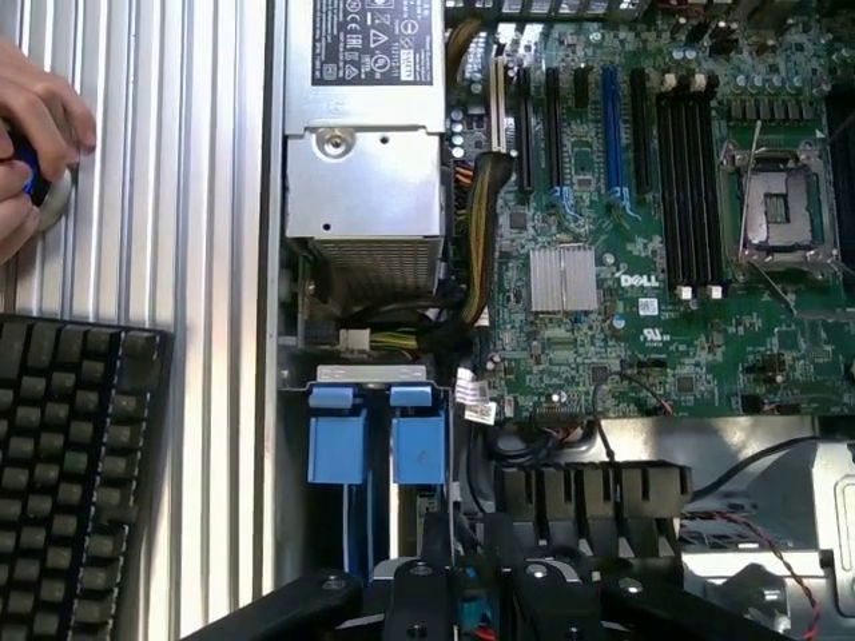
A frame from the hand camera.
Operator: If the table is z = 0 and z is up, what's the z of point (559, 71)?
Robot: 2.2 centimetres
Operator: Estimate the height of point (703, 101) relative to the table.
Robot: 2.3 centimetres
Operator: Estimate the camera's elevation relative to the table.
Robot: 36.8 centimetres
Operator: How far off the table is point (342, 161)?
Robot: 16.4 centimetres
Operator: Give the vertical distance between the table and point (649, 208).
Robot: 1.8 centimetres
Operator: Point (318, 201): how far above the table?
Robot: 16.5 centimetres
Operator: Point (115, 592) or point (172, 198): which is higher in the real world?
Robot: point (115, 592)
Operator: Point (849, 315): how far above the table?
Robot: 1.9 centimetres
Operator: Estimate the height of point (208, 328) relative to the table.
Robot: 0.0 centimetres
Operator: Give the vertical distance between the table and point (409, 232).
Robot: 16.4 centimetres
